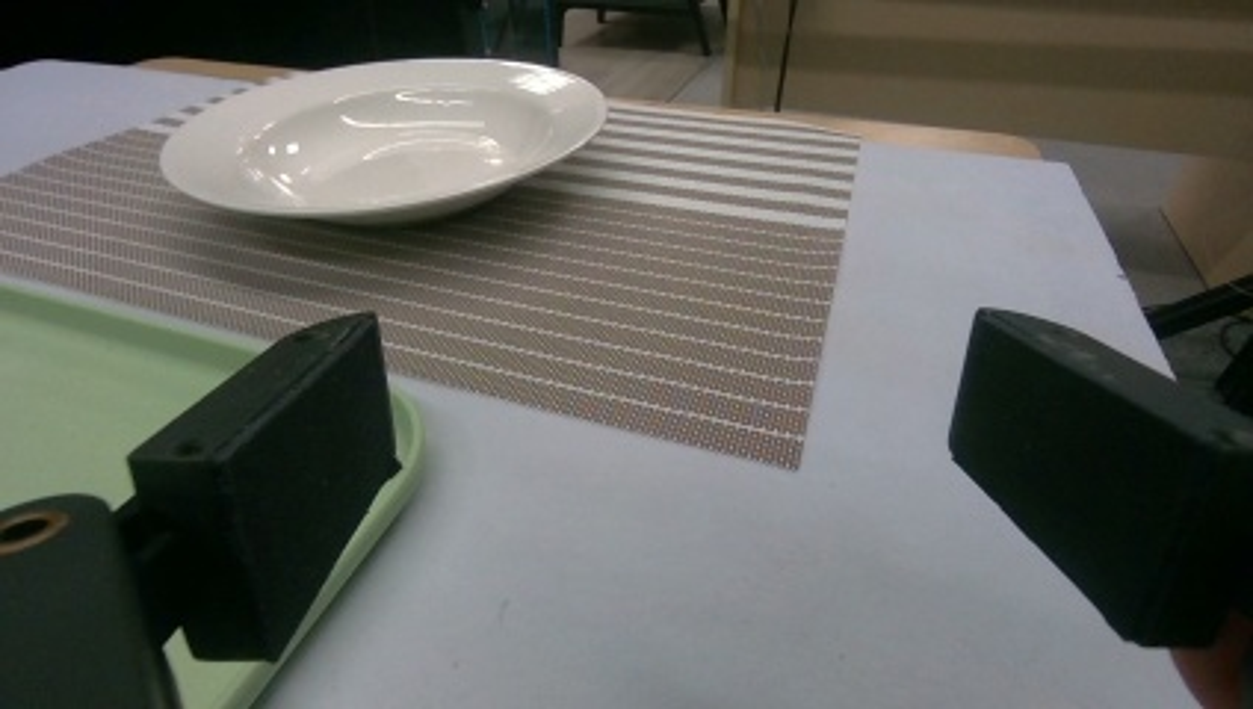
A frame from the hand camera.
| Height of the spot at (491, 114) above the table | 0.02 m. |
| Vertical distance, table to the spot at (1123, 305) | 0.00 m. |
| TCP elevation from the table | 0.07 m. |
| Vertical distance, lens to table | 0.15 m. |
